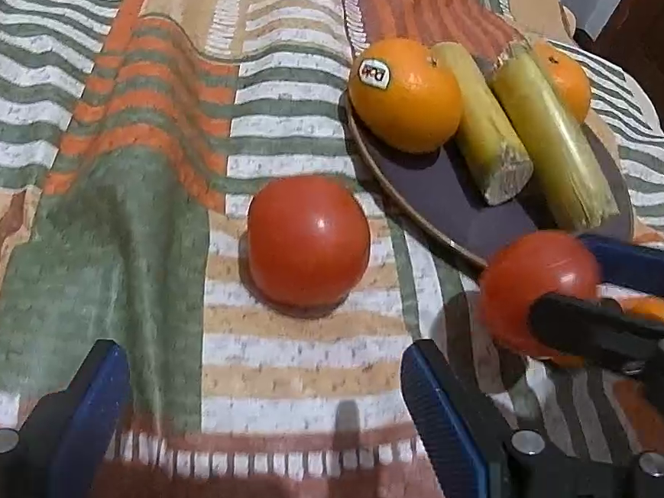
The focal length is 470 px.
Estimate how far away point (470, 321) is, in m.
0.186
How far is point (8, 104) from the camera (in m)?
0.209
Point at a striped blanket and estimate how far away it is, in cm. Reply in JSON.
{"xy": [26, 165], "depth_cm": 19.9}
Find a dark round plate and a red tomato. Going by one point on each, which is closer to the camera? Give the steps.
Dark round plate: at (433, 185), depth ≈ 23.3 cm
Red tomato: at (310, 237), depth ≈ 16.3 cm
Depths: 16.3 < 23.3
Answer: red tomato
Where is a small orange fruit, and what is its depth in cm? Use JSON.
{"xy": [403, 96], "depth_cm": 20.8}
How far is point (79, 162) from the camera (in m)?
0.194
